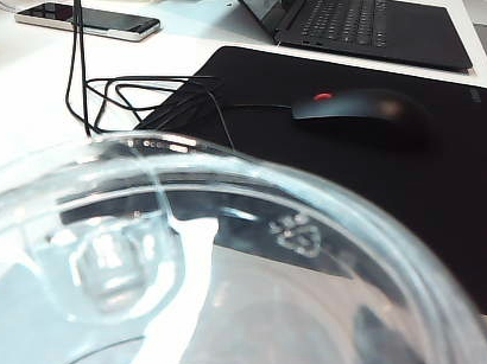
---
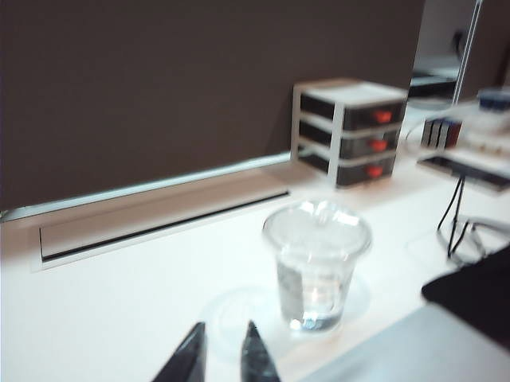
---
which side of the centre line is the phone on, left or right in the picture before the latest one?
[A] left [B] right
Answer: A
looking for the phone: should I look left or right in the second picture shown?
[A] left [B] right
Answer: B
